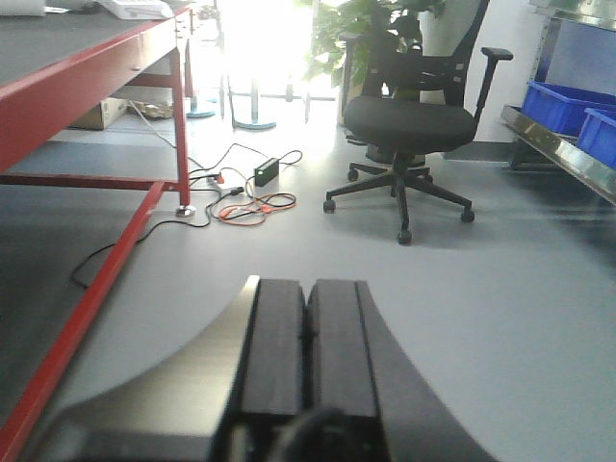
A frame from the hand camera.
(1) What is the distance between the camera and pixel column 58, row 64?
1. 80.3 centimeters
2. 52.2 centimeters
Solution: 1
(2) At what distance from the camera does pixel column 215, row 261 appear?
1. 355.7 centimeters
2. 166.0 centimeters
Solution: 2
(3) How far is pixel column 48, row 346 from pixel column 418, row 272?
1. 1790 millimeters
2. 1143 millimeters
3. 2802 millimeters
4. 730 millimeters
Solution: 2
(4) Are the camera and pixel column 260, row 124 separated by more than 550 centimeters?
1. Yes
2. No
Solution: 2
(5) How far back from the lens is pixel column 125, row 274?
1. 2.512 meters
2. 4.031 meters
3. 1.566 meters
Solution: 3
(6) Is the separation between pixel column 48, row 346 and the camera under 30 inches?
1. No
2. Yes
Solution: 1
